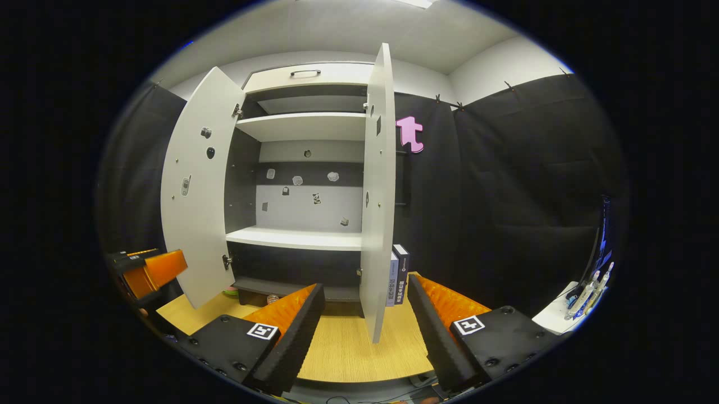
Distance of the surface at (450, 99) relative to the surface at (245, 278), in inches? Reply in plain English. The Euclidean distance from the surface at (245, 278) to the surface at (450, 99) measures 73.4 inches.
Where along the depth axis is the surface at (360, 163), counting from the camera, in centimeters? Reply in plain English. The z-distance from the camera to the surface at (360, 163) is 78.6 centimeters.
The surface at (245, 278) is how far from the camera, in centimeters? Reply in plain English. Relative to the camera, the surface at (245, 278) sits at a depth of 52.1 centimeters.
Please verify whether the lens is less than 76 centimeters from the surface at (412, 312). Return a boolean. true
